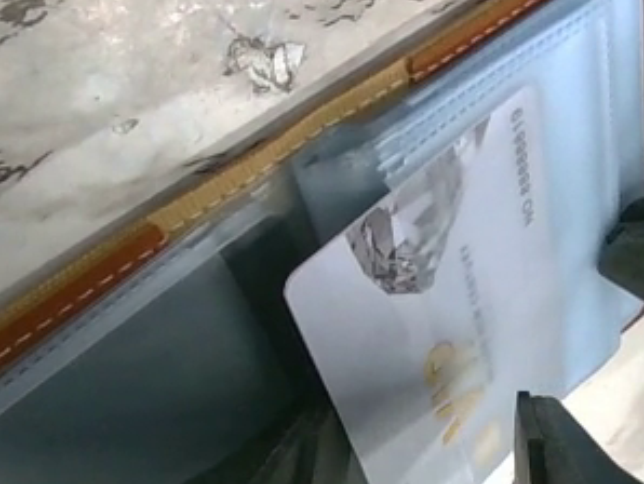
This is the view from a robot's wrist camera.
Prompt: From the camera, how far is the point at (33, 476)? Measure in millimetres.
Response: 120 millimetres

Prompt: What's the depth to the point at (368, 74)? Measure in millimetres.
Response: 132 millimetres

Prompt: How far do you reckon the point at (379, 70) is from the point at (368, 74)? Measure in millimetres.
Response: 2 millimetres

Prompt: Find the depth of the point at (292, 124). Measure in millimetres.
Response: 128 millimetres

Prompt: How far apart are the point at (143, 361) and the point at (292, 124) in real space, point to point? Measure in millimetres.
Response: 40 millimetres

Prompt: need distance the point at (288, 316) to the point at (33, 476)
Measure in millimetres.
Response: 43 millimetres

